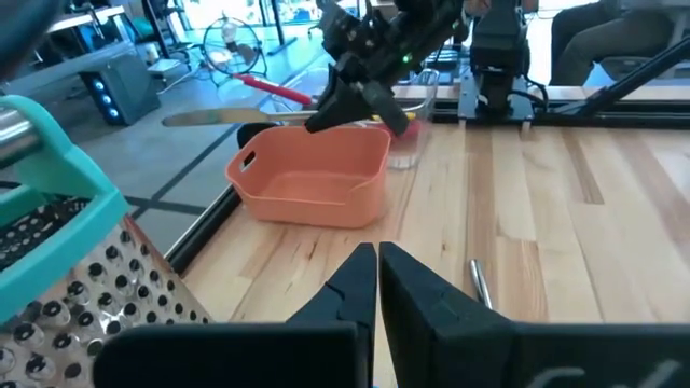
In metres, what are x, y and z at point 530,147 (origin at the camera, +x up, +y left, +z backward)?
(0.081, -0.295, -0.557)

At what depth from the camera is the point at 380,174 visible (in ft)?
1.349

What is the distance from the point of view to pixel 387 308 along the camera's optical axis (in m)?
0.090

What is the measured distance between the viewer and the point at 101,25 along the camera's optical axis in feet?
10.353

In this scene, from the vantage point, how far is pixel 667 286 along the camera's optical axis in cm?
33.5

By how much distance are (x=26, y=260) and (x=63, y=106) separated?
4616 mm

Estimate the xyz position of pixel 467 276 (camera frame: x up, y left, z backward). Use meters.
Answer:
(-0.084, -0.128, -0.373)

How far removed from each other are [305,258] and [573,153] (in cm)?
43.4

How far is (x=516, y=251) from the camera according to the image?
39.0 cm

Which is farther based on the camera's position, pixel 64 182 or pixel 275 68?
pixel 275 68

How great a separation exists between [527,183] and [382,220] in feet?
0.703

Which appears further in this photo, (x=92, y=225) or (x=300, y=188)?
(x=300, y=188)

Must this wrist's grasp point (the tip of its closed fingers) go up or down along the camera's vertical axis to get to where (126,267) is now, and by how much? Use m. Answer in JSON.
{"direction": "down", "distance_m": 0.022}

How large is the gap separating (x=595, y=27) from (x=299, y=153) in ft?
6.619

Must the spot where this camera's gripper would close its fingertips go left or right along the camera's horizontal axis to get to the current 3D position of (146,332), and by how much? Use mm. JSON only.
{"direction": "left", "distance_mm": 31}

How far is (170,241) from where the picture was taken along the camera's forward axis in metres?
1.754

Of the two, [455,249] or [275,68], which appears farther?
[275,68]

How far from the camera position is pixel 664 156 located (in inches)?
19.68

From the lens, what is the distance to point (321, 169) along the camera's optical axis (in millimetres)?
550

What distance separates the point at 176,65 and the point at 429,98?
393.2 centimetres

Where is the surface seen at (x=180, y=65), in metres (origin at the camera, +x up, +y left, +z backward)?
(1.473, 1.852, -3.855)

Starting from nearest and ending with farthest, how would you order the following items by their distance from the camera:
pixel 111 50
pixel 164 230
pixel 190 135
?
pixel 164 230 < pixel 190 135 < pixel 111 50

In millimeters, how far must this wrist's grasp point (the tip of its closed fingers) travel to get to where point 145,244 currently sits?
174

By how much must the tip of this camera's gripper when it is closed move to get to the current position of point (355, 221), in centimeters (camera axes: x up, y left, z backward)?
(-1.0, 0.0, -32.4)

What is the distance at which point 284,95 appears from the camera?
0.570m

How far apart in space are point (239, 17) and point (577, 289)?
4.470 meters

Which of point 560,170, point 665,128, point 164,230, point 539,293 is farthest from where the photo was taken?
point 164,230
